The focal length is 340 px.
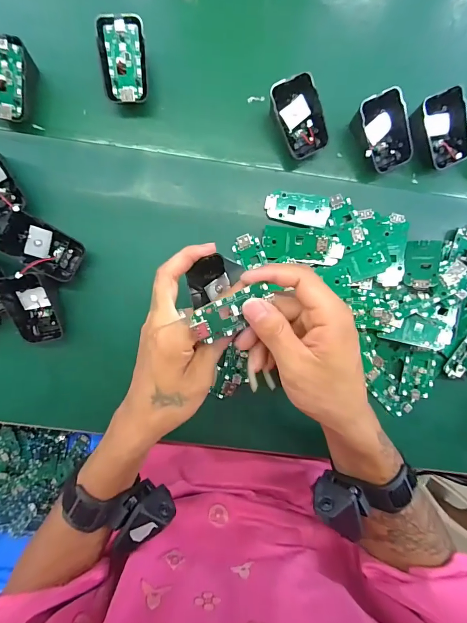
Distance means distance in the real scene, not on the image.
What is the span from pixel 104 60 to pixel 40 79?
0.084m

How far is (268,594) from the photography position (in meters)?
0.265

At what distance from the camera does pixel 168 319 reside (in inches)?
10.27

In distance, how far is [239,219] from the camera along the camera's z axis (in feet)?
1.127

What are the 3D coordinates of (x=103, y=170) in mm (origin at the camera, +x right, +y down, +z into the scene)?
(-134, -146, 347)

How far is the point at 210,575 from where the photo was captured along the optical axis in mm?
298

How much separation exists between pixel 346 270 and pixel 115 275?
0.238 m

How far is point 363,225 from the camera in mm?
340

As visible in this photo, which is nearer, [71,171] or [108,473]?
[108,473]

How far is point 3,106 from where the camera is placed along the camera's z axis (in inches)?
12.71

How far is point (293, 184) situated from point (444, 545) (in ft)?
1.198

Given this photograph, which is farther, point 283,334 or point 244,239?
point 244,239

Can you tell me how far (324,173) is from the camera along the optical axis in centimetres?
36.0

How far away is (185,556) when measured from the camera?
32.4 cm

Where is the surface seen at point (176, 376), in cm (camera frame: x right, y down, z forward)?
(-4.2, 4.7, 24.6)

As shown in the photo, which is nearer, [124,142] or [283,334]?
[283,334]

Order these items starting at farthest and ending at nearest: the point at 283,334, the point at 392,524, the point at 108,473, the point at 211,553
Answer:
1. the point at 211,553
2. the point at 392,524
3. the point at 108,473
4. the point at 283,334

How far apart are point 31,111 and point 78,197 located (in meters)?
0.102

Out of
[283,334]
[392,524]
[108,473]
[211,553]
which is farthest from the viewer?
[211,553]

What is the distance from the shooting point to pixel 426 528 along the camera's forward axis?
299mm

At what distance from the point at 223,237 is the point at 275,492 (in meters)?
0.311

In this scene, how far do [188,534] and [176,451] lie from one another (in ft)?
0.340

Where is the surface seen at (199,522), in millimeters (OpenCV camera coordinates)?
(-37, 232, 370)
